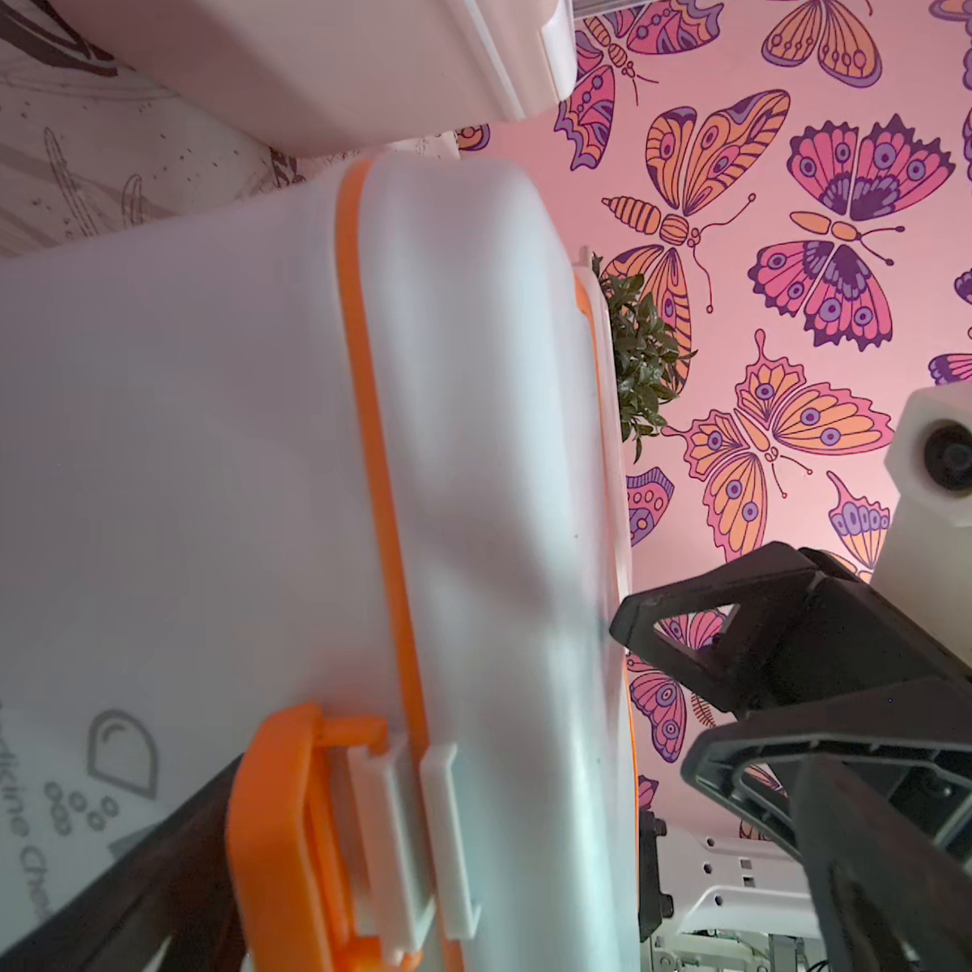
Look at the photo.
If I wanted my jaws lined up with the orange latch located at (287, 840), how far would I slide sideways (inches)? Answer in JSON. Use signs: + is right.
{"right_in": -1.3}
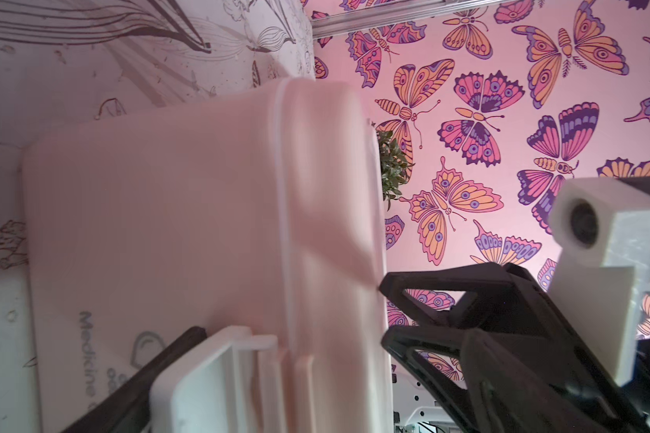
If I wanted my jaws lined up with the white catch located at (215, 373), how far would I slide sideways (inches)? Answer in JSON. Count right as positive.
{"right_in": -1.3}
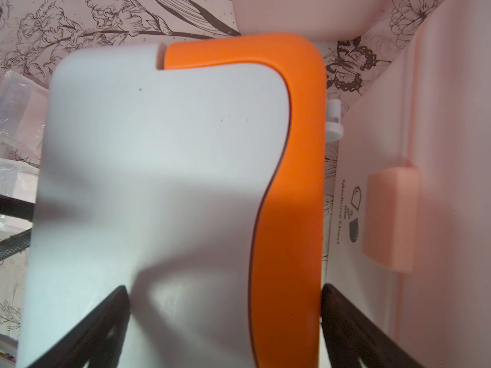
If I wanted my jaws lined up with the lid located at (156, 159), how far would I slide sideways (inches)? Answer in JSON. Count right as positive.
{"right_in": -1.3}
